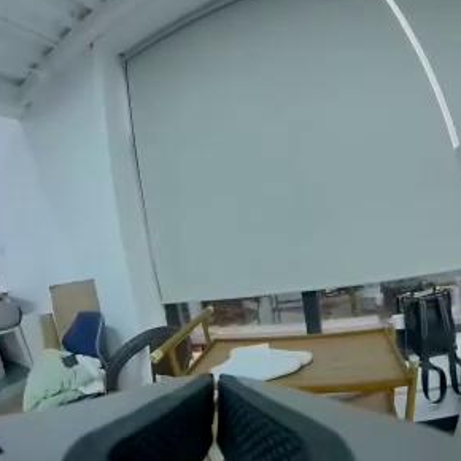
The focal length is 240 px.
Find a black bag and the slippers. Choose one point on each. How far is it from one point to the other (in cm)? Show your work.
Black bag: at (426, 325), depth ≈ 83.4 cm
Slippers: at (264, 363), depth ≈ 70.5 cm
Difference across the image ≈ 77.1 cm
Depth difference = 83.4 - 70.5 = 12.9 cm
Total distance = √(difference across the image² + depth difference²) = √(77.1² + 12.9²) = 78.2 cm
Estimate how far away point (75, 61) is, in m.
1.433
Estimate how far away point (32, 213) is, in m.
1.813
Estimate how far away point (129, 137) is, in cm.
149.9
